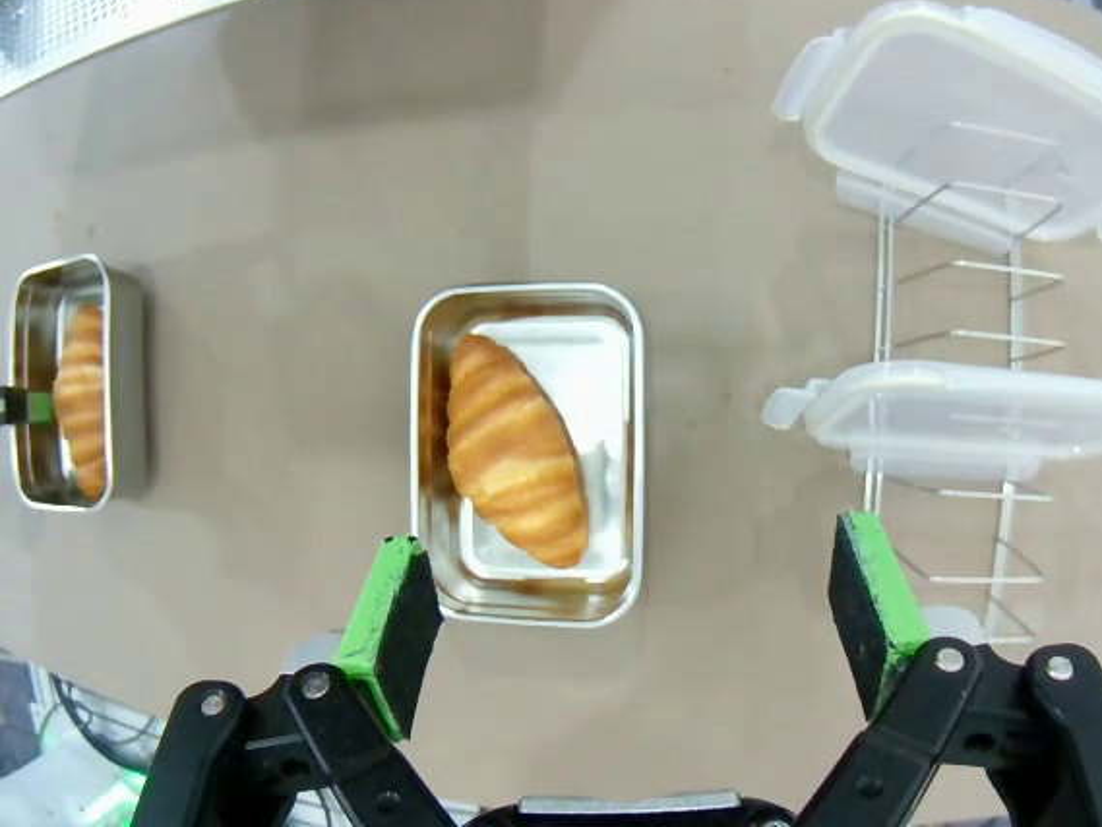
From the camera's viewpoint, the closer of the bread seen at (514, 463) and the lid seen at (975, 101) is the lid.
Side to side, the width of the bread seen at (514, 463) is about 6.9 cm.
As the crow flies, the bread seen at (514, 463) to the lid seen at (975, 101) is 30.2 cm.
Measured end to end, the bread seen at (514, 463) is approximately 14.0 cm.
